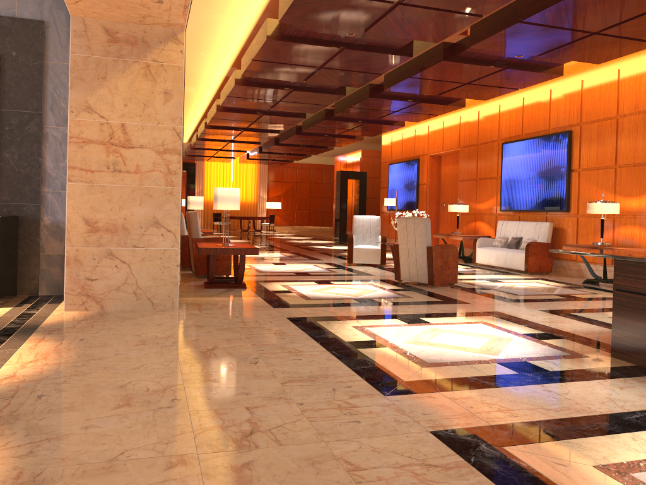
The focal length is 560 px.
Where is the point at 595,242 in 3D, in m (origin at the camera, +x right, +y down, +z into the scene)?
(4.19, 0.34, 8.60)

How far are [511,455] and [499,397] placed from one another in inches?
30.1

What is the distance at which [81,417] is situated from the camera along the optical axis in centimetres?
260

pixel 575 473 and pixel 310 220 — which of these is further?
pixel 310 220

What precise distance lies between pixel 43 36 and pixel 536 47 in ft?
19.9

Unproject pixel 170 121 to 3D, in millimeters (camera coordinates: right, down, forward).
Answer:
(-1484, -959, 5444)

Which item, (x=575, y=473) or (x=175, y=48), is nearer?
(x=575, y=473)

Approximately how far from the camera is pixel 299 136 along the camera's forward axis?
55.4ft

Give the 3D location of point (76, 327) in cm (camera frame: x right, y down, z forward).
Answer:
(-200, 87, 453)

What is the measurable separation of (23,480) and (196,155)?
22112 mm

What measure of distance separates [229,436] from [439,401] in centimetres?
116

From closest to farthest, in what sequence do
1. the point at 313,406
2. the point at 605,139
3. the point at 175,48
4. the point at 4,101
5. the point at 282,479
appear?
the point at 282,479
the point at 313,406
the point at 175,48
the point at 4,101
the point at 605,139

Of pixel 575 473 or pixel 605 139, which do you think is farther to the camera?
pixel 605 139

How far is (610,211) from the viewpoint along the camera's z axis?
8.26m

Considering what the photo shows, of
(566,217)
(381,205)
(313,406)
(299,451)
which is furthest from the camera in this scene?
(381,205)

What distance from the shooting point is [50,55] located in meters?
6.09

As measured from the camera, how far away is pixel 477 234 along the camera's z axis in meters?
12.7

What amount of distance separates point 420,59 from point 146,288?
19.0 feet

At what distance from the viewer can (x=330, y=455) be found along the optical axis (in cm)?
227

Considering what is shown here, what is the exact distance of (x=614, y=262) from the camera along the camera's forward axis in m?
4.04

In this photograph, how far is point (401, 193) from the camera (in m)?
16.5

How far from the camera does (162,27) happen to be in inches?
213

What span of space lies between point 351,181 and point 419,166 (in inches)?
287
